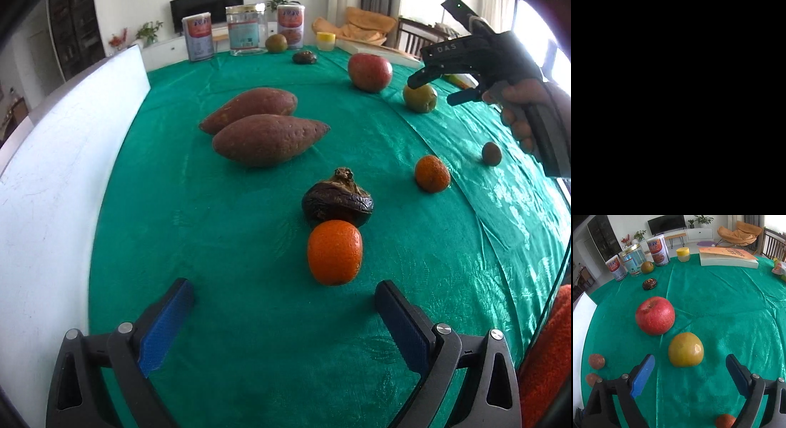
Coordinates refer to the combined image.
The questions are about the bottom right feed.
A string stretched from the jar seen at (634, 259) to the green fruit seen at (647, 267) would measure 6.5 cm.
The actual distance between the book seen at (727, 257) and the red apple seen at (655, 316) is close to 28.8 cm.
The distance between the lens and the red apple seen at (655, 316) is 14.7 cm.
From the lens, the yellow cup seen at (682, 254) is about 30.0 cm away.
